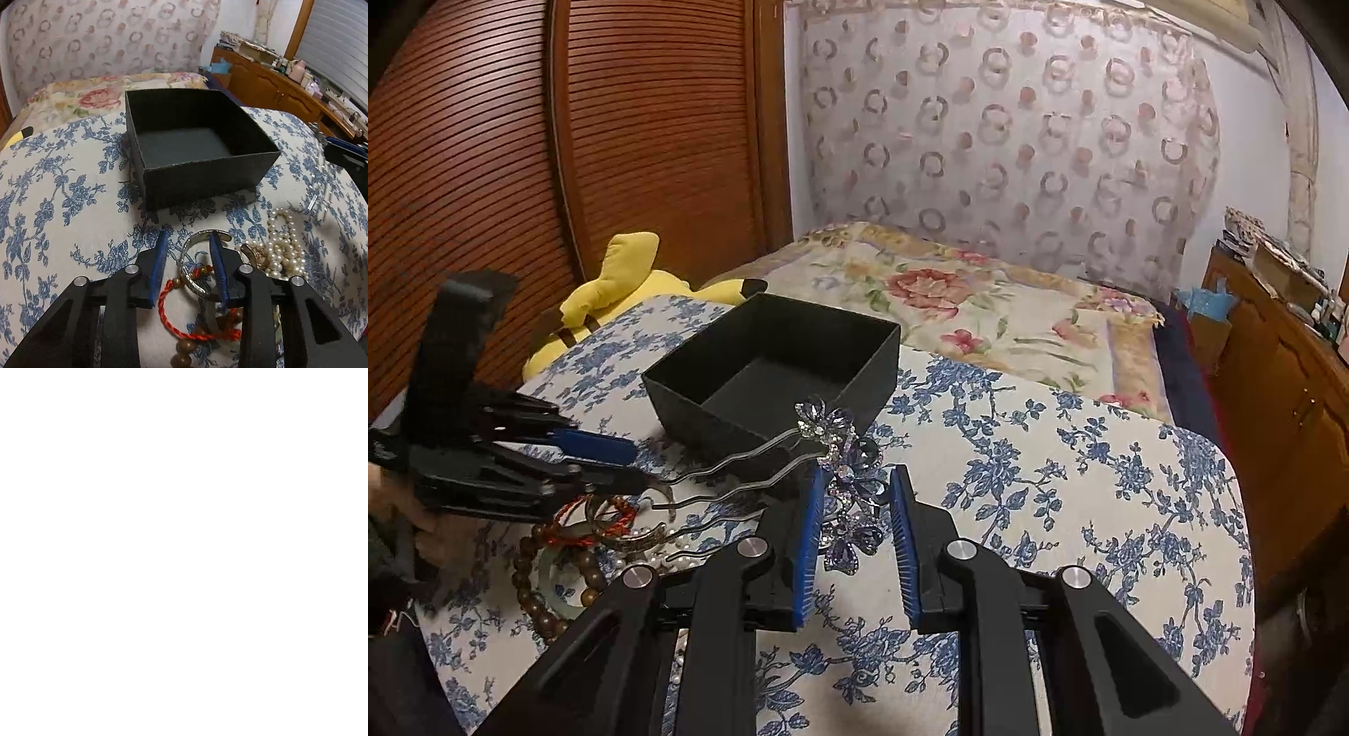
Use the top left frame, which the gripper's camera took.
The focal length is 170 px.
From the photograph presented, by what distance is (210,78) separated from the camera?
1208 millimetres

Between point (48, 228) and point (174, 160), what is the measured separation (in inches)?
5.94

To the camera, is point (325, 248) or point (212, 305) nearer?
point (212, 305)

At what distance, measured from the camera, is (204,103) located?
0.706 ft

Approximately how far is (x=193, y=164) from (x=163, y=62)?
6.859ft

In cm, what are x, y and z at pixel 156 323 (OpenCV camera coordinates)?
(-2.1, 10.1, 9.5)

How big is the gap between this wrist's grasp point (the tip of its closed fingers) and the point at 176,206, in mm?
39

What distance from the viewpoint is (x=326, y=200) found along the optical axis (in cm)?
20.4

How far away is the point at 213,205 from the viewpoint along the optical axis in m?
0.167

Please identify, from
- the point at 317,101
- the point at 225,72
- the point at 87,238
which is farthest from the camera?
the point at 225,72

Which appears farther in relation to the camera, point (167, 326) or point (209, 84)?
point (209, 84)

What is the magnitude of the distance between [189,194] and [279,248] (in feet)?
0.316

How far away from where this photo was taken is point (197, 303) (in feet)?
0.359

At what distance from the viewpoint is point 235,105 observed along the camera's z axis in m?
0.193

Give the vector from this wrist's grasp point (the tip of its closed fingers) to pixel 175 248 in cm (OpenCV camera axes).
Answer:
(-1.0, 1.1, 0.7)

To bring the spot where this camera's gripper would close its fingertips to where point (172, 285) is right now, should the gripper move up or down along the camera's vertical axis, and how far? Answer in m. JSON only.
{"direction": "down", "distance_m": 0.035}

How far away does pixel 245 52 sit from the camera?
134.3 centimetres

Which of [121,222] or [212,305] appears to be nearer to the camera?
[212,305]

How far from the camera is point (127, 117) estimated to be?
0.554 feet

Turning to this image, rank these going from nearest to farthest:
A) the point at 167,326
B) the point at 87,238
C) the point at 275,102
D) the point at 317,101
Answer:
the point at 167,326 → the point at 87,238 → the point at 317,101 → the point at 275,102

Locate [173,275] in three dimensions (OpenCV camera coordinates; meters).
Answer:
(-0.008, 0.070, 0.122)

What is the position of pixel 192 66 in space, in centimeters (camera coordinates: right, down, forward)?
(9.4, -143.9, 178.6)

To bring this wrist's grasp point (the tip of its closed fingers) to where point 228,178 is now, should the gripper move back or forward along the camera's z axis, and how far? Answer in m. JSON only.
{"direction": "forward", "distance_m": 0.021}

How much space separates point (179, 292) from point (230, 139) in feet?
0.607

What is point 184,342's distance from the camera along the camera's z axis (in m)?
0.082

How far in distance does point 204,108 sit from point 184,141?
56 mm

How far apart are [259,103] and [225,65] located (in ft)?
1.970
